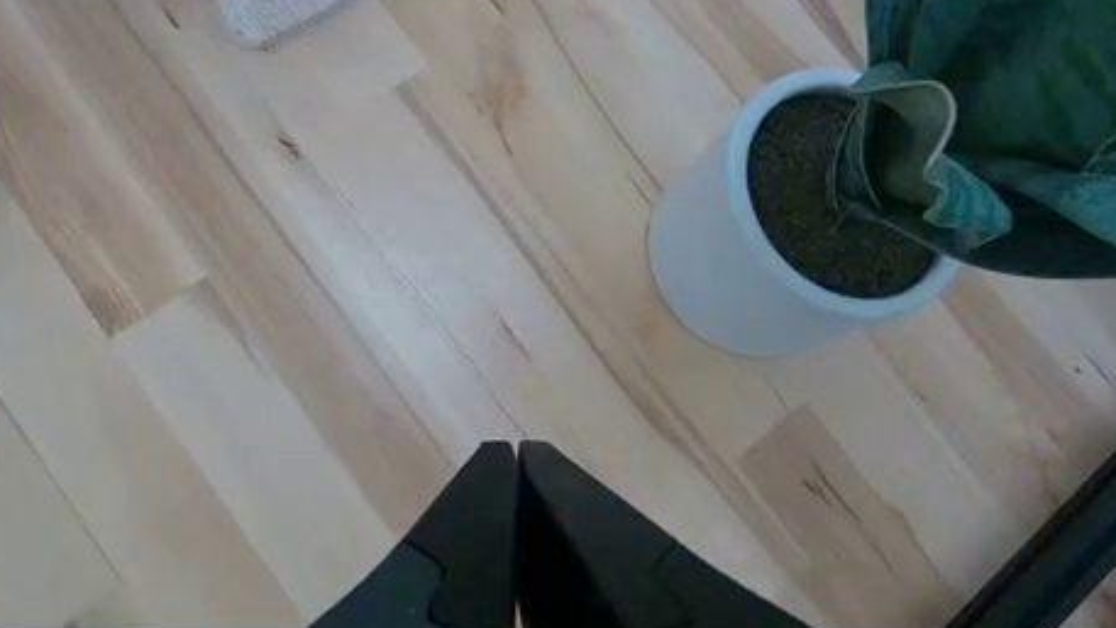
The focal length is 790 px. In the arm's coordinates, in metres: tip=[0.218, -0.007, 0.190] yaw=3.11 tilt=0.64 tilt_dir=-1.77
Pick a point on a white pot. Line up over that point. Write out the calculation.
White pot: pixel (741, 299)
Where the gripper would land: (409, 530)
Offset right in the picture: about 0.120 m
Offset up in the picture: about 0.084 m
Picture right, in the arm's axes = (cos(yaw), sin(yaw)) = (cos(3.11), sin(3.11)) = (-1.000, 0.032)
Picture up, in the arm's axes = (-sin(yaw), cos(yaw)) = (-0.032, -1.000)
Move = offset right * picture right + offset up * picture up = 0.120 * (-1.000, 0.032) + 0.084 * (-0.032, -1.000) = (-0.123, -0.080) m
New position = tip + move = (0.218, -0.007) + (-0.123, -0.080) = (0.095, -0.087) m
Length of the move = sqrt((-0.123)^2 + (-0.080)^2) = 0.147 m
Lined up already (within 0.02 m)? 0.147 >= 0.02, so no
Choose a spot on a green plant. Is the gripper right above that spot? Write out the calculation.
Green plant: pixel (1029, 150)
Where the gripper would land: (409, 530)
Offset right in the picture: about 0.144 m
Offset up in the picture: about 0.089 m
Picture right, in the arm's axes = (cos(yaw), sin(yaw)) = (cos(3.11), sin(3.11)) = (-1.000, 0.032)
Picture up, in the arm's axes = (-sin(yaw), cos(yaw)) = (-0.032, -1.000)
Move = offset right * picture right + offset up * picture up = 0.144 * (-1.000, 0.032) + 0.089 * (-0.032, -1.000) = (-0.147, -0.084) m
New position = tip + move = (0.218, -0.007) + (-0.147, -0.084) = (0.071, -0.091) m
Length of the move = sqrt((-0.147)^2 + (-0.084)^2) = 0.169 m
Lined up (within 0.02 m)? 0.169 >= 0.02, so no
